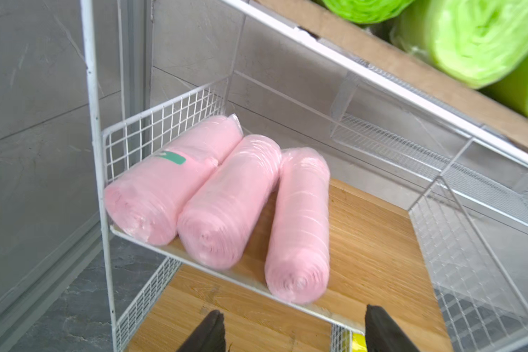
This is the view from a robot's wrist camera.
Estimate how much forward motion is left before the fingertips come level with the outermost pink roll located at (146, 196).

Approximately 7.3 centimetres.

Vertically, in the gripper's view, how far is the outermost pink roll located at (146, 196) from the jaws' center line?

Up 1.5 centimetres.

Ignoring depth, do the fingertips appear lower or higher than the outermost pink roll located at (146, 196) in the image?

Lower.

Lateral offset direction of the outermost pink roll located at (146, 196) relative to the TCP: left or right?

Left.

